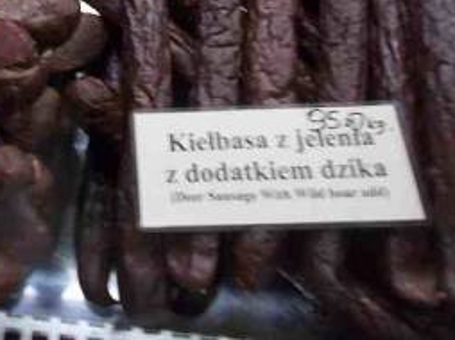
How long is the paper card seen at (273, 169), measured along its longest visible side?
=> about 124 millimetres
